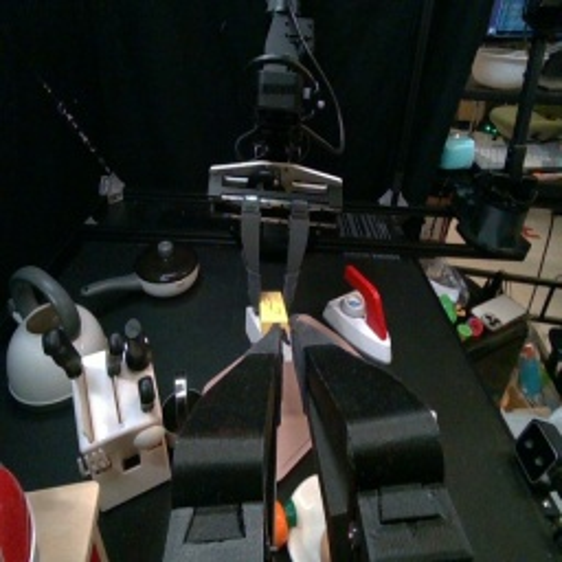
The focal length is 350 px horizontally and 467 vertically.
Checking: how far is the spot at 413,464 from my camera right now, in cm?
Approximately 7.1 centimeters.
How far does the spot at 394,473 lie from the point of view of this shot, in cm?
Approximately 7.1 centimeters.
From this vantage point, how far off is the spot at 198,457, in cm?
Approximately 7.1 centimeters.
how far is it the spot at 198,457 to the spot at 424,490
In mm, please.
Approximately 47 millimeters.
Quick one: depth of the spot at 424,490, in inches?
Approximately 2.8 inches.
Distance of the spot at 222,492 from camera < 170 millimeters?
Yes.
